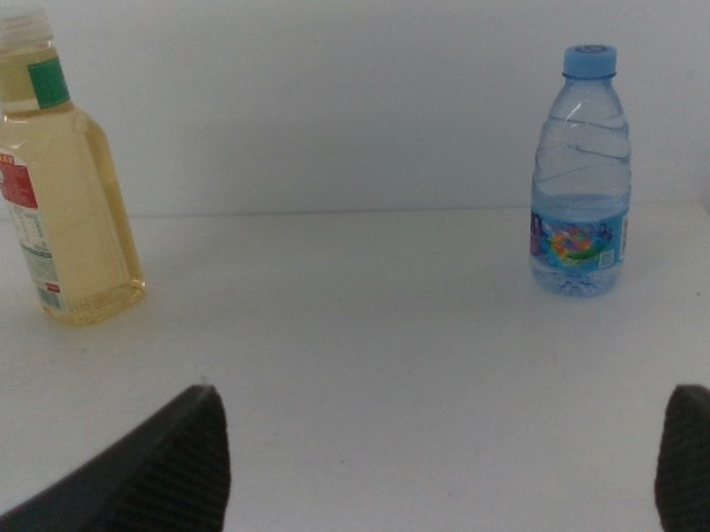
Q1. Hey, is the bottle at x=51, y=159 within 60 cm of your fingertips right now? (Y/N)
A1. Y

